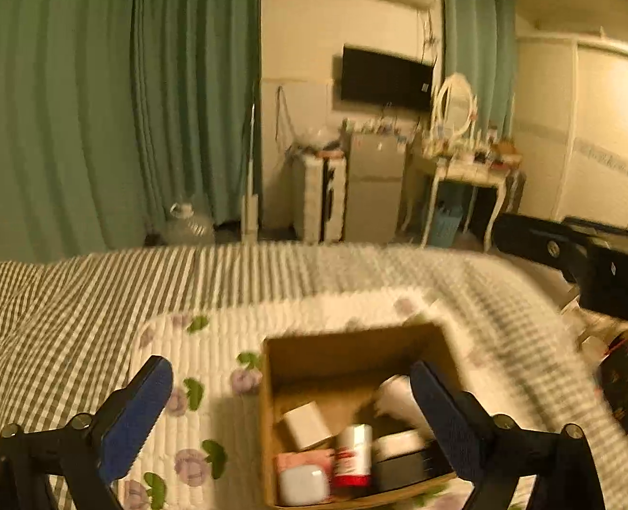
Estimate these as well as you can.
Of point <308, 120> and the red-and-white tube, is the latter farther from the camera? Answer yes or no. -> No.
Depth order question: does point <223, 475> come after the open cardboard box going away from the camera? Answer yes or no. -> No.
